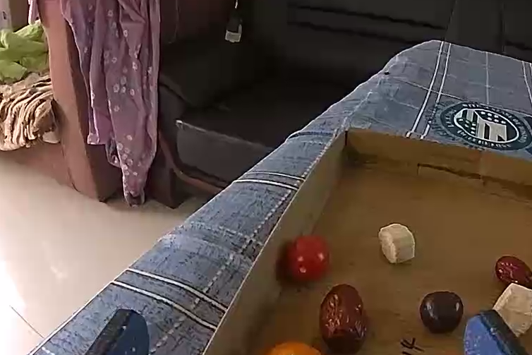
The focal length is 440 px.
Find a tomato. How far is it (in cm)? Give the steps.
Pixel: (307, 257)
Edge pixels: (284, 258), (329, 258)
Size in pixels = 329 - 284 = 45 px
Physical size ≈ 2.8 cm
Depth = focal length · physical size / size in pixels = 440 · 2.8 / 45 = 27.4 cm
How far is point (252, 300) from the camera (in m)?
0.24
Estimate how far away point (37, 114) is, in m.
1.43
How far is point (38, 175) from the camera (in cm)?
173.8
